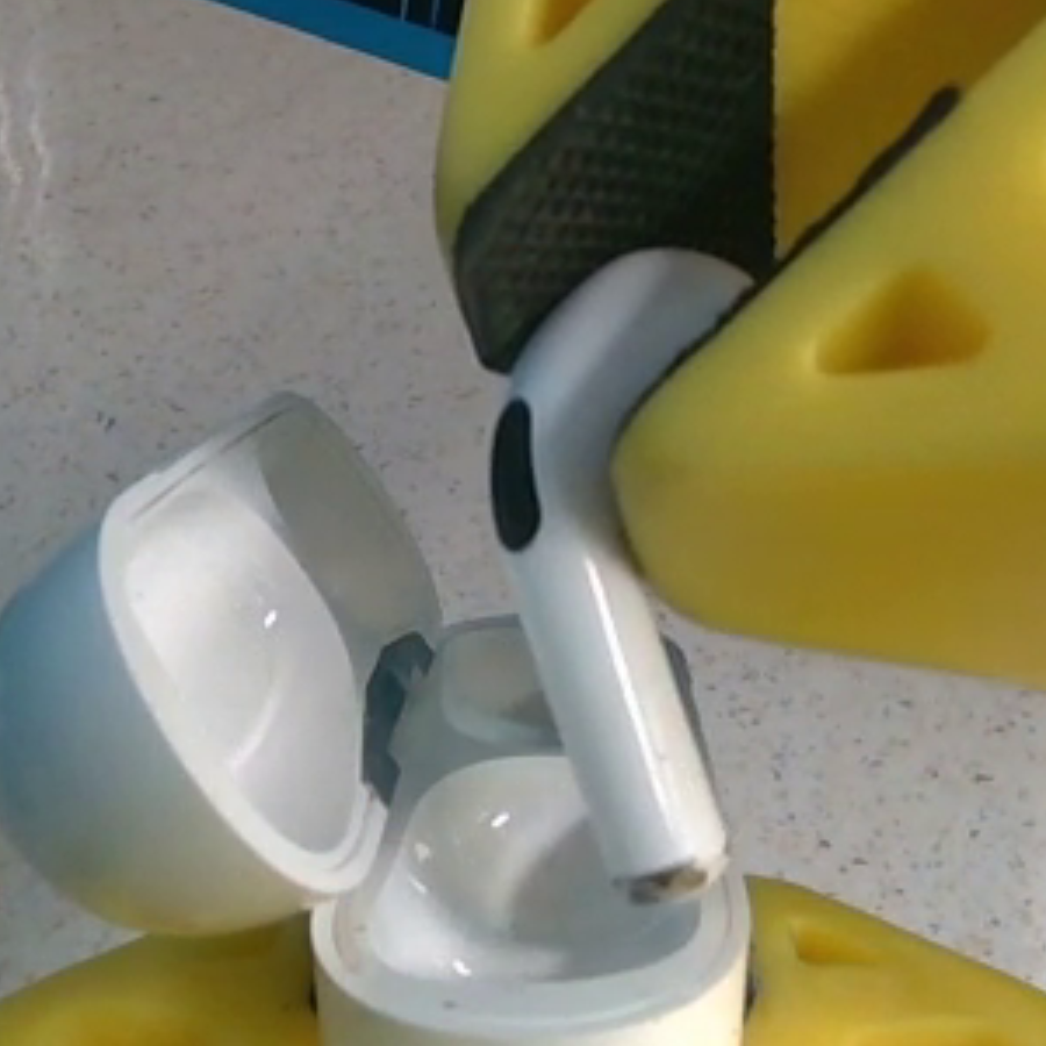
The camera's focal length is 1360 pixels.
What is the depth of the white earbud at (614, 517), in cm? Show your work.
Real size ≈ 2.9 cm
Endpoints: (602, 851), (624, 259)
Apparent size = √((624 - 602)² + (851 - 259)²) = 592 px
Distance = focal length × real size / apparent size = 1360 × 2.9 / 592 = 6.7 cm
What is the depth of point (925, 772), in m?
0.395
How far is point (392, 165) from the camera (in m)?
0.613
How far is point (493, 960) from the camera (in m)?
0.063
